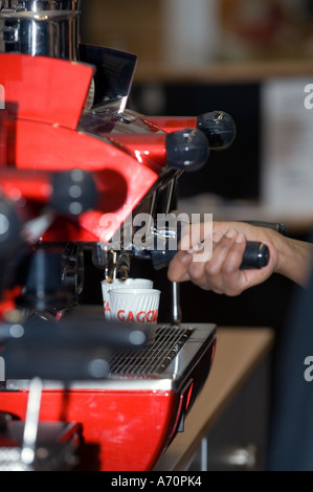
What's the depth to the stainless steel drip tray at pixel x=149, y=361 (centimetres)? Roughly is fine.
About 157 cm.
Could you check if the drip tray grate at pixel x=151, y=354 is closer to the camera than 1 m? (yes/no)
No
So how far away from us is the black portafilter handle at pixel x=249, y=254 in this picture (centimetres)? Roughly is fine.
Roughly 161 cm.
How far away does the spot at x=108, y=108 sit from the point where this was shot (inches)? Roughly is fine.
Close to 65 in.
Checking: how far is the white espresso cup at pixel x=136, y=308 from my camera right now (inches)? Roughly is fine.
It's roughly 64 in from the lens.
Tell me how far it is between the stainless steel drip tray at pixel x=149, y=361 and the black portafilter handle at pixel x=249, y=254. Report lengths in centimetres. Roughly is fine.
Best guess: 18 cm.
